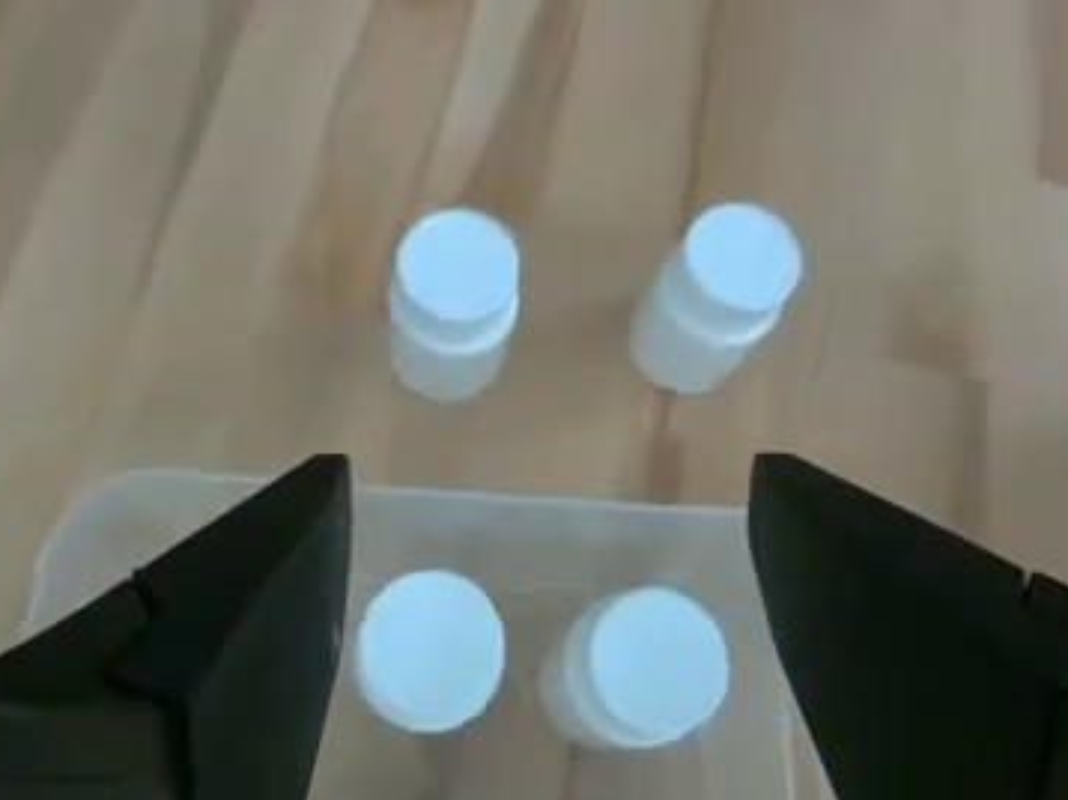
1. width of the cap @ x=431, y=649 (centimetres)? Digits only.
3.5
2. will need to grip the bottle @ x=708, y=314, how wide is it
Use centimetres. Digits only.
3.6
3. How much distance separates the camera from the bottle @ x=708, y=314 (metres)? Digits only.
0.295
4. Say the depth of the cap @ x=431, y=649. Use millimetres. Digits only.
235
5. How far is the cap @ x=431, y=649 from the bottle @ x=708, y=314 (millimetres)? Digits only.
130
